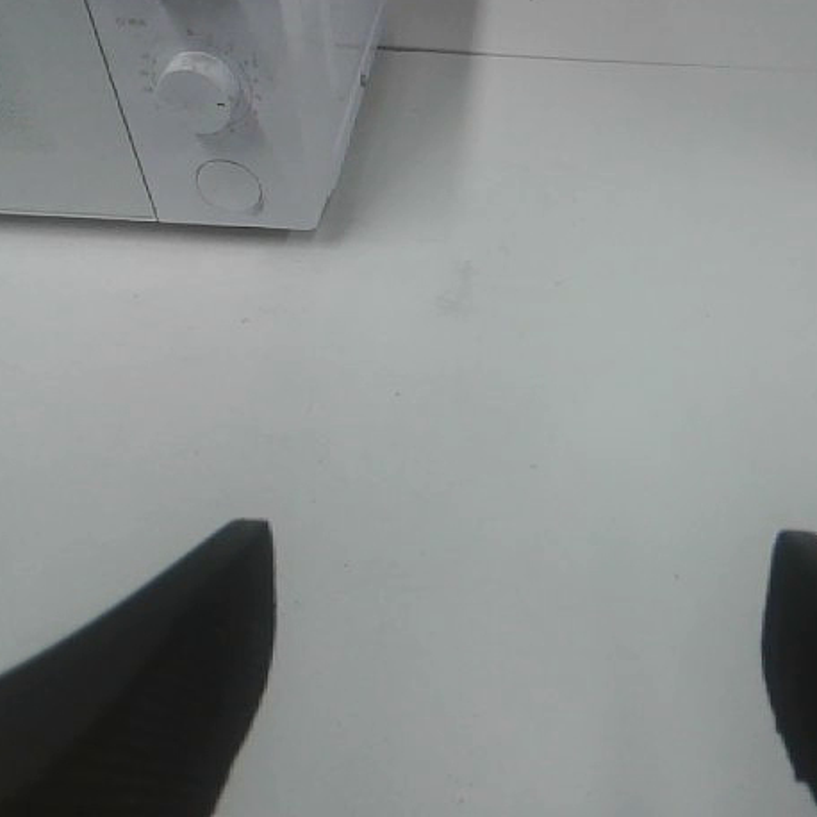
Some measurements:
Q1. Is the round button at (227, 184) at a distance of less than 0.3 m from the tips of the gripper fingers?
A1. No

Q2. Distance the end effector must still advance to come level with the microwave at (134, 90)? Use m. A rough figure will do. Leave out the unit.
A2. 0.38

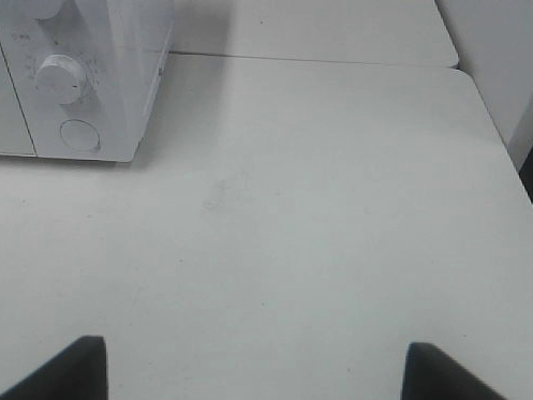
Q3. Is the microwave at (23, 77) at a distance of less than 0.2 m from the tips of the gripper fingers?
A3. No

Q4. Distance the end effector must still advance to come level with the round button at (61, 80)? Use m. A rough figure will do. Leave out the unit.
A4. 0.36

